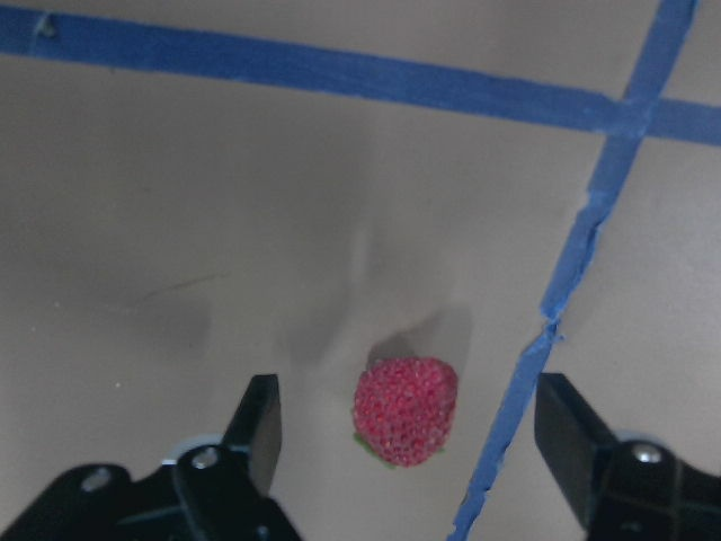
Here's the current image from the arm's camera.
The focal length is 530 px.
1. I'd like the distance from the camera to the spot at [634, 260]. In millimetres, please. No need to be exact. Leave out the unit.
156
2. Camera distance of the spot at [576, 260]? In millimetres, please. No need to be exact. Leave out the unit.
154
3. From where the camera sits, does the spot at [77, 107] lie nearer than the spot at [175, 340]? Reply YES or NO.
YES
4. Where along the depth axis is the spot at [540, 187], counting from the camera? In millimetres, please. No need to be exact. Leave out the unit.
141
